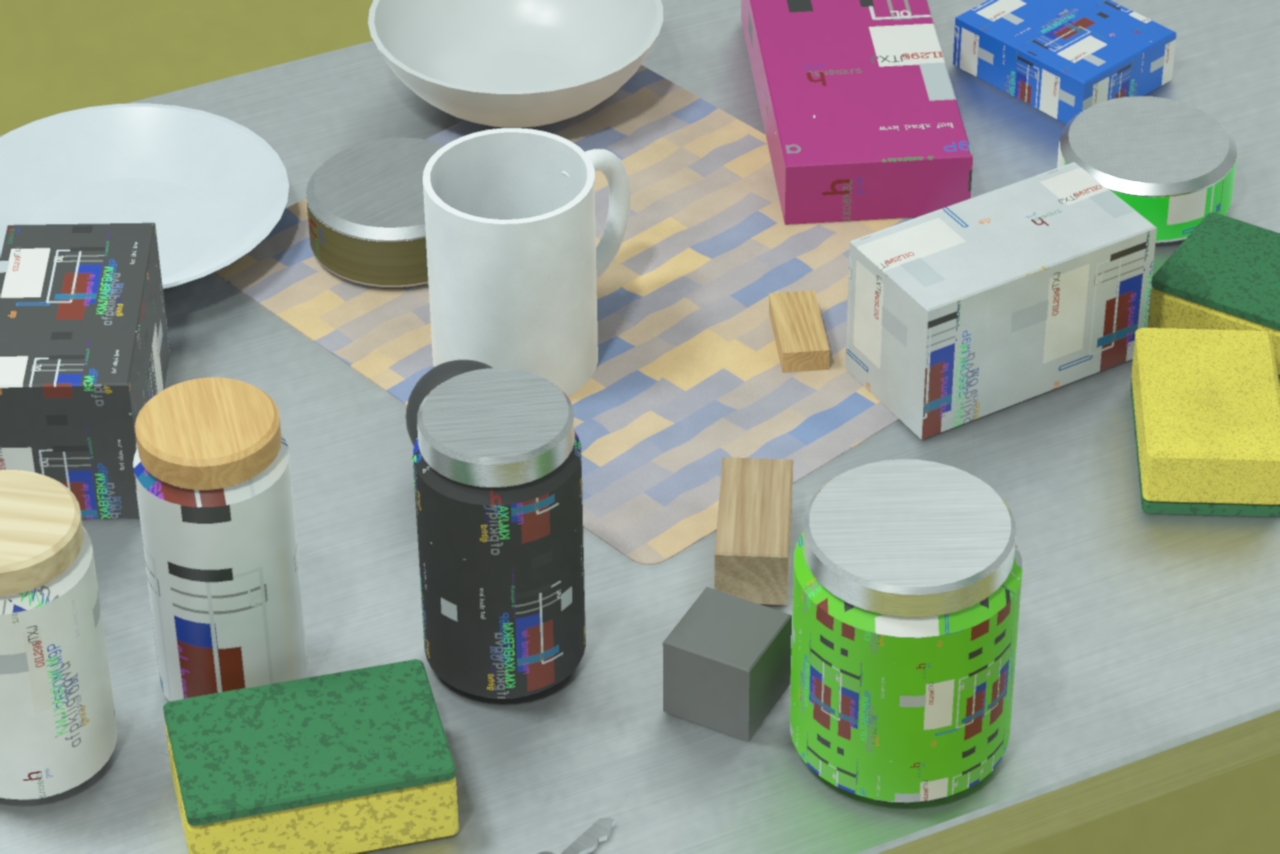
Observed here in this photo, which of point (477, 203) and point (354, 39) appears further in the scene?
point (354, 39)

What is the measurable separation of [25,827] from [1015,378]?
0.487m

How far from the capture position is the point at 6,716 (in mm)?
1342

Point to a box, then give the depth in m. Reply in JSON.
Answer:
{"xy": [80, 355], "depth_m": 1.486}

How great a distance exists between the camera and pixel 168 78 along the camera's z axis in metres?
3.185

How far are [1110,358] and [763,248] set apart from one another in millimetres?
183

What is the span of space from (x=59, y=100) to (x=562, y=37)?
1435 mm

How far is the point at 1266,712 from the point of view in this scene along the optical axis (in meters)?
1.414

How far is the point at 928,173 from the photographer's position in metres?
1.675

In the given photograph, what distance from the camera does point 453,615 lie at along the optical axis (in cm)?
139.4

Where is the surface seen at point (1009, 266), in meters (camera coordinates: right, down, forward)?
(0.162, -0.071, 1.534)

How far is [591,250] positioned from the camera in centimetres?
155.3

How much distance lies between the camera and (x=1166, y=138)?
1682 mm

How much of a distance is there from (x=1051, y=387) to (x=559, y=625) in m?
0.298

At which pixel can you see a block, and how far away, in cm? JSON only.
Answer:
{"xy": [727, 663], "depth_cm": 138.1}

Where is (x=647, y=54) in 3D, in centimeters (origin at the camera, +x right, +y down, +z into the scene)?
(0.4, -18.6, 174.2)

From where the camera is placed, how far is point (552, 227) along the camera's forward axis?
1520 millimetres

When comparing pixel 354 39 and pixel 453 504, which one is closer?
pixel 453 504

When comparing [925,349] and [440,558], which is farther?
[925,349]
